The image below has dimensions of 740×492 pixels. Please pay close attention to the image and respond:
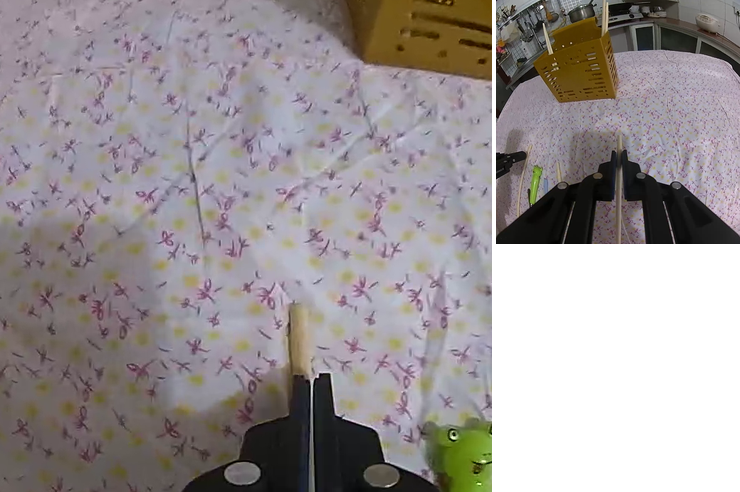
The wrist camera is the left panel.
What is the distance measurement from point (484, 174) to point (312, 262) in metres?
0.088

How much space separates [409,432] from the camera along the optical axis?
126mm

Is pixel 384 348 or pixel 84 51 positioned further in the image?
pixel 84 51

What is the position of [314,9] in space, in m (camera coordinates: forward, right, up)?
(0.207, 0.032, 0.126)

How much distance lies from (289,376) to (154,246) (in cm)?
6.4

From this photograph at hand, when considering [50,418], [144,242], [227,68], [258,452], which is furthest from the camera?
[227,68]

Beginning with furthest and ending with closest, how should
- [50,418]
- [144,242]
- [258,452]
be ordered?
[144,242] → [50,418] → [258,452]

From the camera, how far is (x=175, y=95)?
18.2cm

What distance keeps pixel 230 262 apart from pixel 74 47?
0.145 m

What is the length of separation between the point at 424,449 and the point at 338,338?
4.8 centimetres

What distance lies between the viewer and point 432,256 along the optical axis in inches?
5.95

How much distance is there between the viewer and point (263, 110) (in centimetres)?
17.8

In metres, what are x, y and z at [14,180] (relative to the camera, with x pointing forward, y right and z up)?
(0.165, -0.098, 0.029)

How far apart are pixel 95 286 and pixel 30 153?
0.235ft

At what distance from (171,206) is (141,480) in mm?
95

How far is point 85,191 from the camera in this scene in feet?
0.532

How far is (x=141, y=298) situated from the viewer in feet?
0.476

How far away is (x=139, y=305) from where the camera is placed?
144 millimetres

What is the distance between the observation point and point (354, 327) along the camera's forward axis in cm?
14.1

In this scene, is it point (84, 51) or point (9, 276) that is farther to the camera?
point (84, 51)

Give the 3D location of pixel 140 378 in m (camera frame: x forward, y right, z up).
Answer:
(0.134, -0.035, -0.042)

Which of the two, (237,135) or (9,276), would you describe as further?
(237,135)

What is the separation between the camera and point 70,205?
160mm
